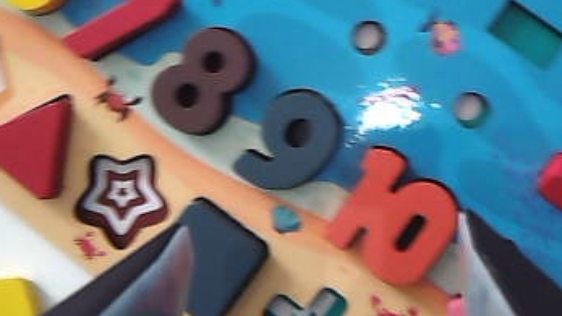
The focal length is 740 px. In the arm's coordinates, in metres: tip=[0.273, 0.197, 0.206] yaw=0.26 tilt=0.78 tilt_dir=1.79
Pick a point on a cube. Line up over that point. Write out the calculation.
Cube: at (212, 261)
Where the gripper would land: (304, 304)
Error right in the picture ≈ -0.032 m
Error up in the picture ≈ 0.012 m
Picture right, in the arm's axes = (cos(yaw), sin(yaw)) = (cos(0.26), sin(0.26)) = (0.966, 0.257)
Picture up, in the arm's axes = (-sin(yaw), cos(yaw)) = (-0.257, 0.966)
Move = error right × picture right + error up × picture up = -0.032 × (0.966, 0.257) + 0.012 × (-0.257, 0.966) = (-0.034, 0.003) m
New position = tip + move = (0.273, 0.197) + (-0.034, 0.003) = (0.239, 0.200) m
Length of the move = √((-0.034)² + 0.003²) = 0.034 m
Lined up before moving (within 0.02 m)? 0.034 ≥ 0.02, so no
